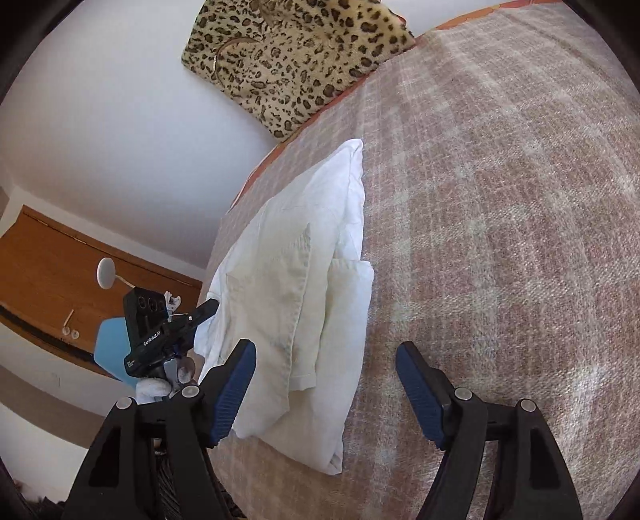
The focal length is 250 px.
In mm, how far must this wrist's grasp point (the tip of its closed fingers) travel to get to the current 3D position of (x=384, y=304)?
46

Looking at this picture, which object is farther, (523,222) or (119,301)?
(119,301)

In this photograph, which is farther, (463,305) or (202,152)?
(202,152)

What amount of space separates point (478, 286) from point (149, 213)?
1338 millimetres

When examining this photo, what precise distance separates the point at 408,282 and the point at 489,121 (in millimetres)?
137

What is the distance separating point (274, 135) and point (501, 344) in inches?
21.28

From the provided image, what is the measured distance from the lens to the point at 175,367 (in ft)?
0.790

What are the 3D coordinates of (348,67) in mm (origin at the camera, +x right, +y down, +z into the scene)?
(43, -339, 292)

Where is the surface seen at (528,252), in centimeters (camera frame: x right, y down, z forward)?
(10.0, -1.1, 8.8)

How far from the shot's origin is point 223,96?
0.441 metres

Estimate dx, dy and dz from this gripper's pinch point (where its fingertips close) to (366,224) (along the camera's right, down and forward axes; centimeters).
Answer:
(3.3, -7.6, 5.5)

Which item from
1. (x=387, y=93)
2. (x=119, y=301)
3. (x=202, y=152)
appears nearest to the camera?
(x=387, y=93)

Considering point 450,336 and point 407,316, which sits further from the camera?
point 407,316

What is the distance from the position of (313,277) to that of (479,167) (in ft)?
0.437

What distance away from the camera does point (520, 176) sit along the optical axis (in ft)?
0.327

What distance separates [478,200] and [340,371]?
0.132 meters

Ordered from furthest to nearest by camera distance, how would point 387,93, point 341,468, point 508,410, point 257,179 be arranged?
point 257,179
point 387,93
point 341,468
point 508,410

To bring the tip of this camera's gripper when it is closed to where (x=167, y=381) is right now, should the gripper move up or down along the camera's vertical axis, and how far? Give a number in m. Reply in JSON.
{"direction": "down", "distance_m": 0.084}

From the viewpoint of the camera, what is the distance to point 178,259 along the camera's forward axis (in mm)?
1587

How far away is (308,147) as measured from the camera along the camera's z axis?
33.1 centimetres

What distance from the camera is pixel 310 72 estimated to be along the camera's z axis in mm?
322

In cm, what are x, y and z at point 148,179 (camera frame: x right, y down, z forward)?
(-68.6, -38.2, 73.9)

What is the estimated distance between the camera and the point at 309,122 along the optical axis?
397 mm

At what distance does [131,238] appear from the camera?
51.55 inches

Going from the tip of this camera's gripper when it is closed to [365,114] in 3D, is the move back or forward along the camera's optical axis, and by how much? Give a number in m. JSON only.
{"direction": "forward", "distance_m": 0.111}

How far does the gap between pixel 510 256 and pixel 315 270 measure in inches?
4.57

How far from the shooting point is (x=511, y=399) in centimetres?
7.3
